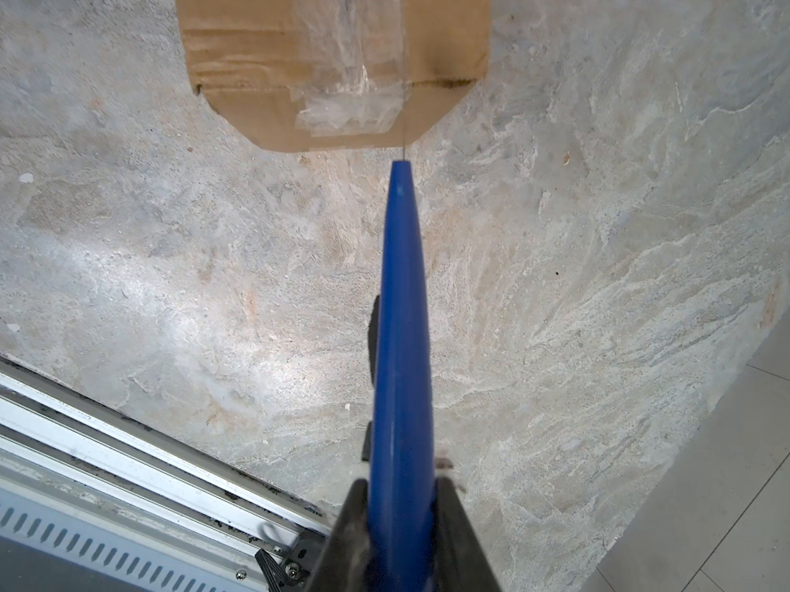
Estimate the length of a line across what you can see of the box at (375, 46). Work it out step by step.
True span ≈ 12.6 cm
Edge pixels: (183, 46), (488, 46)
Span in pixels = 488 - 183 = 305 px
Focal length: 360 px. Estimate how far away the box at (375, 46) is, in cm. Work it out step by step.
Distance from the camera = focal length × true span / span in pixels = 360 × 12.6 / 305 = 14.9 cm
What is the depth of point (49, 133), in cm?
27.0
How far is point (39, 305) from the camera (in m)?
0.291
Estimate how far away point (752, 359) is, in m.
0.469
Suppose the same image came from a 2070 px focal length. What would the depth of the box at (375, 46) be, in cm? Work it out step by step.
Distance from the camera = focal length × true span / span in pixels = 2070 × 12.6 / 305 = 85.5 cm
